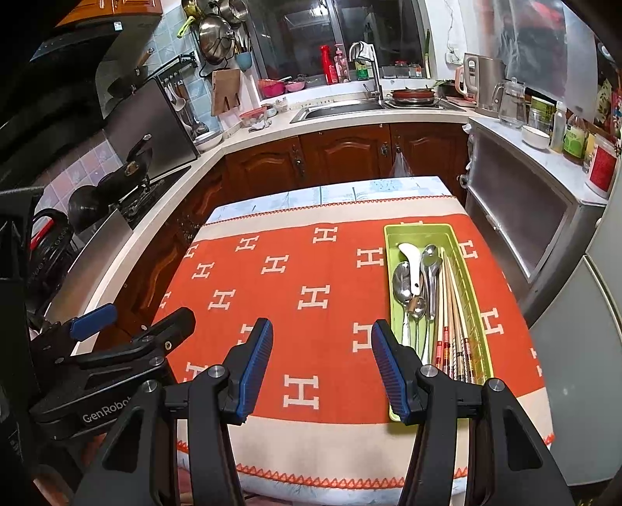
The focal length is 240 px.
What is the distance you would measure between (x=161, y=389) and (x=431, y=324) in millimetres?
316

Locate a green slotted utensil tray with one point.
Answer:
(393, 253)

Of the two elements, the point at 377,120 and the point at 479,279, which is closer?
the point at 479,279

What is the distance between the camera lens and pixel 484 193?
0.765m

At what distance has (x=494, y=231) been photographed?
73.4 cm

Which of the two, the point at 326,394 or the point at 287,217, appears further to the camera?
the point at 287,217

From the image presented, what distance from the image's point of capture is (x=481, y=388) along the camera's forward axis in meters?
0.069

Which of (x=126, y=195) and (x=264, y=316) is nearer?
(x=264, y=316)

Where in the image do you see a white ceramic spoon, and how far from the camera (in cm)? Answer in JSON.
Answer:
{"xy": [413, 260], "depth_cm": 34.6}

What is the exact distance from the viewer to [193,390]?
6.6 centimetres

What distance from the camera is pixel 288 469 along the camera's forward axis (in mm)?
203

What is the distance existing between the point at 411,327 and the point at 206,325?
0.331 m

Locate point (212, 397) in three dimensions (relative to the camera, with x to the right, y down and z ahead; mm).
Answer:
(-36, 43, 65)

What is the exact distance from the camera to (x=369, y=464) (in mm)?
194

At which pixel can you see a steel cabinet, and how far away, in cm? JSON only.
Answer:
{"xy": [517, 222], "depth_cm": 57.4}

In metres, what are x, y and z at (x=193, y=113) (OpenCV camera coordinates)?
(-0.646, -0.775, 0.890)

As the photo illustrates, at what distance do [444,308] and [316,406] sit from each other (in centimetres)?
21.5

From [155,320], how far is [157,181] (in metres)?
0.719

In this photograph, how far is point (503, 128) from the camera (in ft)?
1.885

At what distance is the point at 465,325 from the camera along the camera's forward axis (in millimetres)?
277
